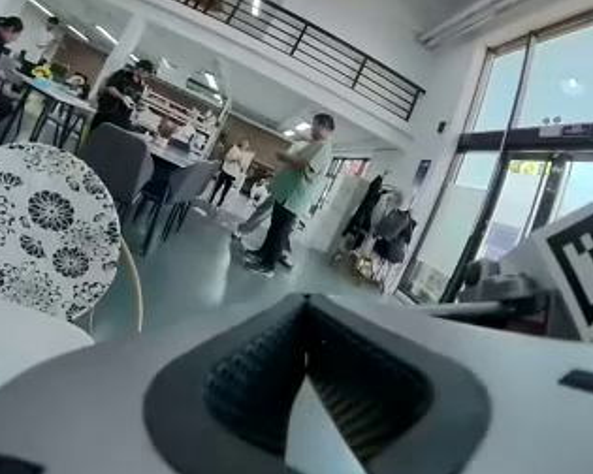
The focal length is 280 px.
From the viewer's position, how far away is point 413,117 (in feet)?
15.33

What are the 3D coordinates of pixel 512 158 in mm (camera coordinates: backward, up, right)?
(-3027, 849, 2775)

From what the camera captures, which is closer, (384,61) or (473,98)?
(473,98)

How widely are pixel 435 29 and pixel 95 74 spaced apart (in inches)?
275.58

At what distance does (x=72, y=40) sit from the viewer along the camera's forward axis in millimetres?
4226

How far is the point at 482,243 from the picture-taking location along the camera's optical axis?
3.23 metres

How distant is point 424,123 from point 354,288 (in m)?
3.01

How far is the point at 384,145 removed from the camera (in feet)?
16.60

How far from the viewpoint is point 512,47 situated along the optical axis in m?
3.09

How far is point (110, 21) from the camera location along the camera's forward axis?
3.65 metres

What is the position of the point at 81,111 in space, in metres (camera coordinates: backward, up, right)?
(-2.157, 1.081, -2.084)

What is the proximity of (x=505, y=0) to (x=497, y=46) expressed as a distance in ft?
2.68

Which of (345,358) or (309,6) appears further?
(309,6)

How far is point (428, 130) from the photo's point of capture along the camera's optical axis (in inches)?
166.10

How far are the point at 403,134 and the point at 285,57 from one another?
2477 millimetres

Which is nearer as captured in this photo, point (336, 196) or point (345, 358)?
point (345, 358)

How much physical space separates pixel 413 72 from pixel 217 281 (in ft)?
15.83

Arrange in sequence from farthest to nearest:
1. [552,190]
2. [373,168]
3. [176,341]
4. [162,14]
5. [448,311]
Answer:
1. [373,168]
2. [162,14]
3. [552,190]
4. [448,311]
5. [176,341]

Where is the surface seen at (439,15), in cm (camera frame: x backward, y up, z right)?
(-399.0, 405.6, 281.9)

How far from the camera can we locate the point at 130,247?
6.456 ft

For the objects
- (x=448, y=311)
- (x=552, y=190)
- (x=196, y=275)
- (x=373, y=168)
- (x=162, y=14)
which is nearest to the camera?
(x=448, y=311)

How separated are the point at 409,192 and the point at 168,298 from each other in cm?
378.9

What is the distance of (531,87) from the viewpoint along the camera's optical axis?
2.81m
